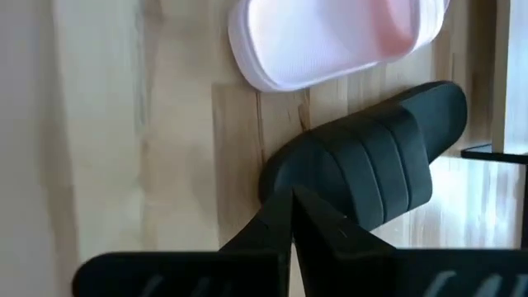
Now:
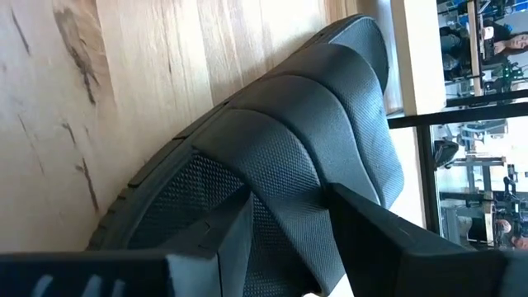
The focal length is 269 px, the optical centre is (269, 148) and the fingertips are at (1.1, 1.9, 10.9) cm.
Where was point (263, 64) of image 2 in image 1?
[377, 98]
